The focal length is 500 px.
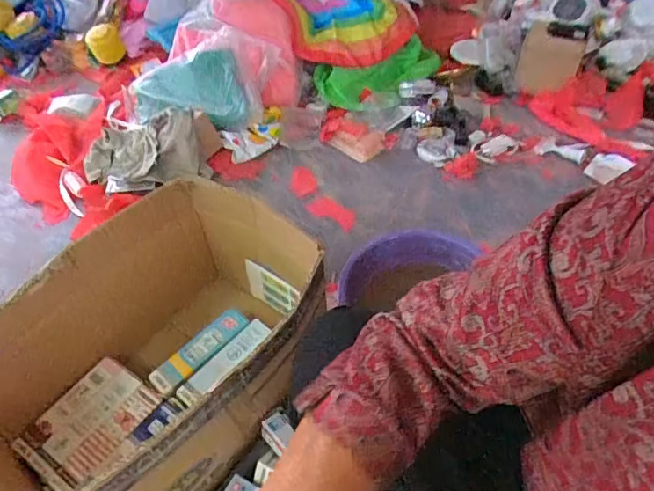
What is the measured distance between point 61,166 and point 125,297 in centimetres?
53.2

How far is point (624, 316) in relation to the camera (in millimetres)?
206

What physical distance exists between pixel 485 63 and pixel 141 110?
1087 millimetres

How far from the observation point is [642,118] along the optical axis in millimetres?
1403

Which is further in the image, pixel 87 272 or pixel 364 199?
pixel 364 199

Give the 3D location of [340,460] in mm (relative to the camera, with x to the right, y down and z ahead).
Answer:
(8, 122, 282)

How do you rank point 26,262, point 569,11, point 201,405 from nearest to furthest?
point 201,405 → point 26,262 → point 569,11

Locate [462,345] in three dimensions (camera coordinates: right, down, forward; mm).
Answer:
(81, 59, 295)

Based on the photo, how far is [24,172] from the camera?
1.21 meters

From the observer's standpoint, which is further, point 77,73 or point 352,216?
point 77,73

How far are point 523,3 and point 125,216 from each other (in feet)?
5.71

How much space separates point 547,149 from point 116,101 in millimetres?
1180

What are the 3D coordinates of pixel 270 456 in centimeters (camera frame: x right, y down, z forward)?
(-8.3, 30.9, 72.9)

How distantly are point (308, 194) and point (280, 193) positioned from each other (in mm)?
67

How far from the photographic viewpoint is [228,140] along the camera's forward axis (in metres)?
1.24

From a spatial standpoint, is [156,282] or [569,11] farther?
[569,11]

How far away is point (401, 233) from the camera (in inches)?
36.64

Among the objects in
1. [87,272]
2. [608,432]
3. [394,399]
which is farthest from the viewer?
[87,272]

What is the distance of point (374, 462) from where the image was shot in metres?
0.29

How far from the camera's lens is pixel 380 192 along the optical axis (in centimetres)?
118.9

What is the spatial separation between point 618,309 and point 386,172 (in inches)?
40.98

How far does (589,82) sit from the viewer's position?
1.49m

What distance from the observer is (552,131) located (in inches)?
54.55
